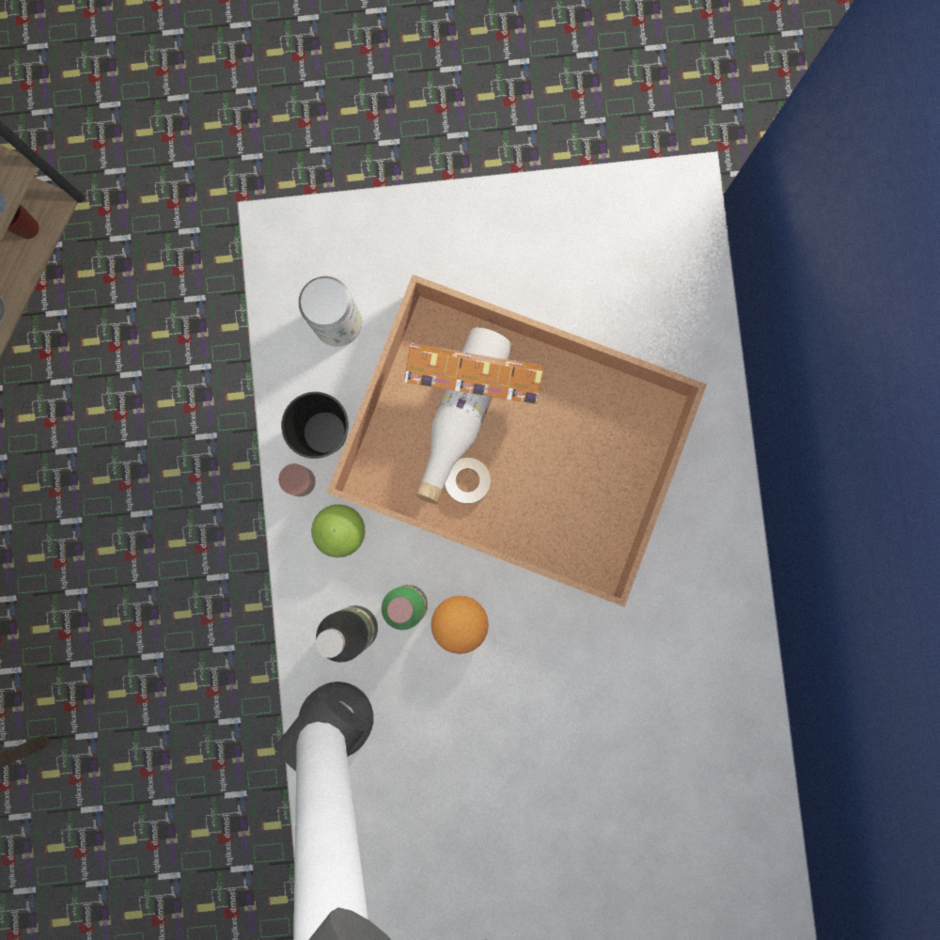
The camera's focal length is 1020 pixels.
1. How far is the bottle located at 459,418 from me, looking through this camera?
1.29 m
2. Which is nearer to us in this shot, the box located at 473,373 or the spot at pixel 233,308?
the box located at 473,373
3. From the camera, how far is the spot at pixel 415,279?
1.31 m
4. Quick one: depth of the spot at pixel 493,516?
1.36 m
